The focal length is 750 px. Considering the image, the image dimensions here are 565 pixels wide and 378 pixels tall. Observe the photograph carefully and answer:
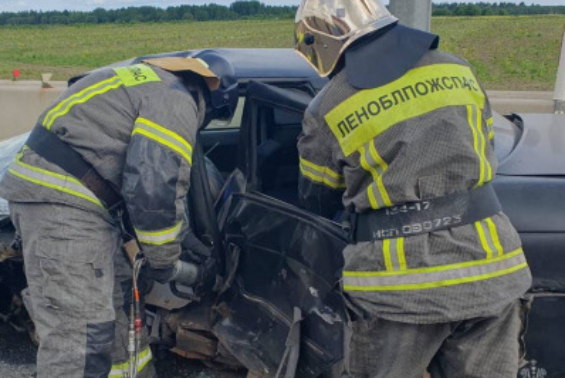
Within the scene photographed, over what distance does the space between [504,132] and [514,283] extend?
1097 mm

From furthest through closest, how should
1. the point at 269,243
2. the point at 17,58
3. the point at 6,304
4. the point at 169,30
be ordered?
the point at 169,30 > the point at 17,58 > the point at 6,304 > the point at 269,243

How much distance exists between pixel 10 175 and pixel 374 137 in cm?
147

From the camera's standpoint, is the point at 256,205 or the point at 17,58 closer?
the point at 256,205

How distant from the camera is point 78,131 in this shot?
2.67 metres

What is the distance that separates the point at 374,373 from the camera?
2.32m

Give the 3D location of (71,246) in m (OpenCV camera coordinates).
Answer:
(-0.77, 0.21, 2.71)

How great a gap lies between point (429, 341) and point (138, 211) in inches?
43.3

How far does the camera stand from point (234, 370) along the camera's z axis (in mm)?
3603

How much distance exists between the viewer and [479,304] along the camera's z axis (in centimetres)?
211

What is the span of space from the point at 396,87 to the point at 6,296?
8.54 ft

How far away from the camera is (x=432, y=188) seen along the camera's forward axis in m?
2.09

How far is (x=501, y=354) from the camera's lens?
2.21 meters

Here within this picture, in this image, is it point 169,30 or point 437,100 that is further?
point 169,30

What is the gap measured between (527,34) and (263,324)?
24.1 meters

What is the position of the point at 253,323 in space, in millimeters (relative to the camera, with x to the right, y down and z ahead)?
(-120, 553, 3081)

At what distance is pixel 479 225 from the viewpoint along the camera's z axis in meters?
2.14

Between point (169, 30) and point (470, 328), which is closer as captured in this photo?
point (470, 328)

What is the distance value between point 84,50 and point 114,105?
2927 centimetres

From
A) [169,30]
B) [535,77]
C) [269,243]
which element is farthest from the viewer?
[169,30]

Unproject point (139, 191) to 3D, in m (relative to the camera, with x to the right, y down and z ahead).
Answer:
(-0.50, 0.01, 2.62)

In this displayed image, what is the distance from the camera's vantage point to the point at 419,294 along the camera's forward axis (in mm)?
2110

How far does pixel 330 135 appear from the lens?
2.24 metres
